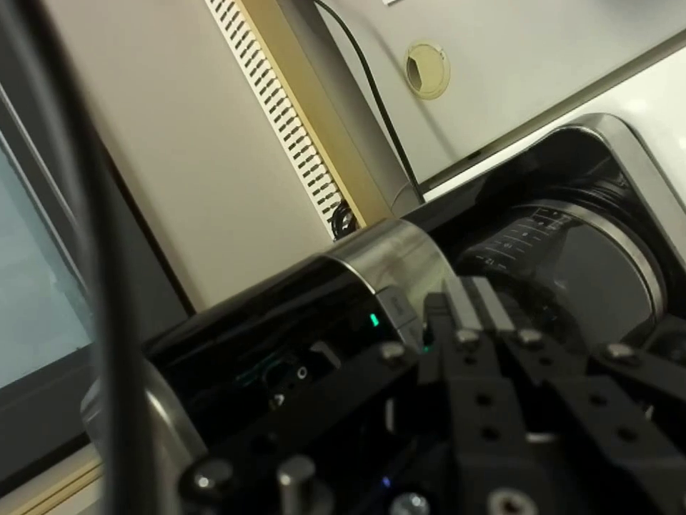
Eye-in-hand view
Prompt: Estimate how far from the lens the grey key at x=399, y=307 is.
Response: 21.2 cm

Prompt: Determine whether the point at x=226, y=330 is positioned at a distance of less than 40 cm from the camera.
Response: Yes

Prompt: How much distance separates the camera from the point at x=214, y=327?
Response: 19.3 cm

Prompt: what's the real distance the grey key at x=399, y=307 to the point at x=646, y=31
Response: 41.5 cm

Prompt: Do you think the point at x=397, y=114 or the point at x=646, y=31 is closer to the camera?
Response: The point at x=646, y=31

